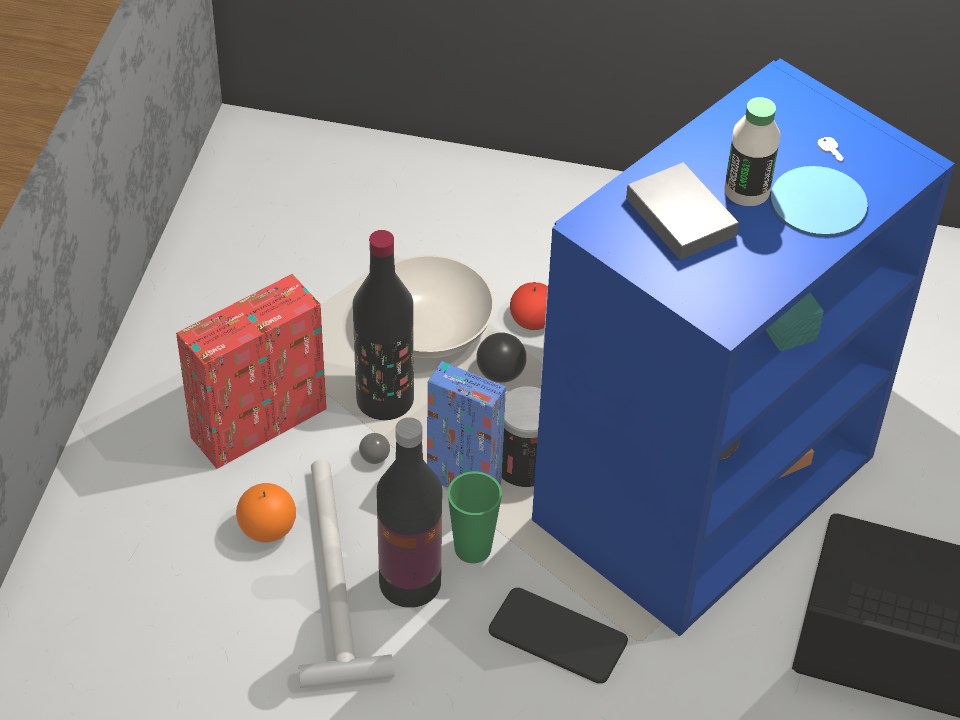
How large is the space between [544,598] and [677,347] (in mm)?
485

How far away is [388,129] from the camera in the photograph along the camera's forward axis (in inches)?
117.13

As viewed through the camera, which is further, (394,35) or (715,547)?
(394,35)

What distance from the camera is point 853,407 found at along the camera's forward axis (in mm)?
2419

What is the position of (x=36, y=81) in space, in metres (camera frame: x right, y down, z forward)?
(-0.958, -0.601, 4.329)

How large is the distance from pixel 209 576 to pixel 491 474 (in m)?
0.369

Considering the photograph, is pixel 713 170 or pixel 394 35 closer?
pixel 713 170

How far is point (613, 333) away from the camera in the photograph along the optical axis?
2150mm

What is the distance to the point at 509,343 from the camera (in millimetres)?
2623

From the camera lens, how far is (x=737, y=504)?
2312 millimetres

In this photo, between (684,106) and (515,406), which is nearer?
(515,406)

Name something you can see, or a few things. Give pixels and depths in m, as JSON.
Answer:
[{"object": "bottle", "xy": [409, 523], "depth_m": 2.299}, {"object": "box", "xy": [253, 370], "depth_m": 2.474}]

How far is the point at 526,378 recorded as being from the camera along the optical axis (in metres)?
2.671

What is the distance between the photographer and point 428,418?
246.2cm

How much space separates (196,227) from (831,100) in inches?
39.04

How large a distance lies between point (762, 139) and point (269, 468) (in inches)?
32.56

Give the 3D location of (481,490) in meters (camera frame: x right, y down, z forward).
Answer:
(0.002, 0.159, 2.442)

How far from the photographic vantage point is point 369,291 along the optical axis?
246.4cm
